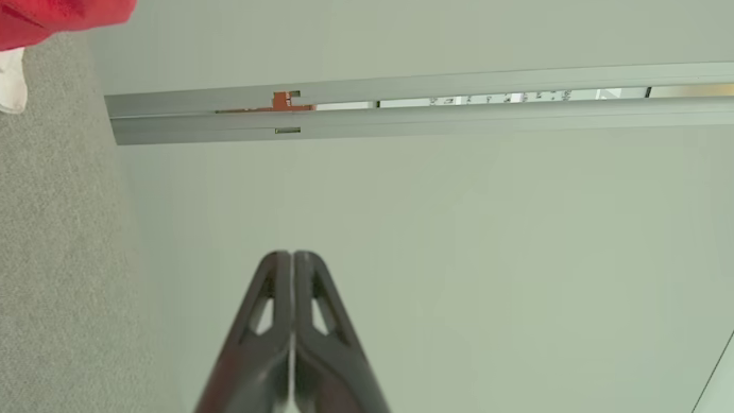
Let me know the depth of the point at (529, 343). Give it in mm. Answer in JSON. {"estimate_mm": 941}
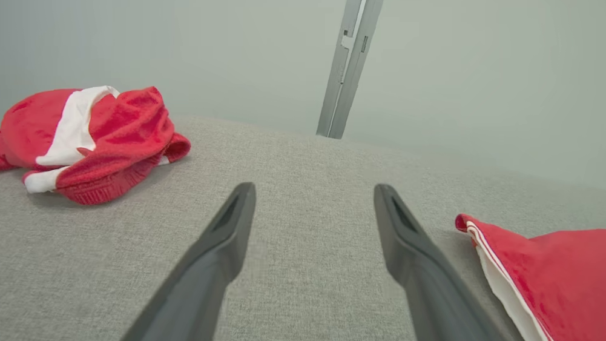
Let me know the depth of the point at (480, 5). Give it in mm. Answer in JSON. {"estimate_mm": 650}
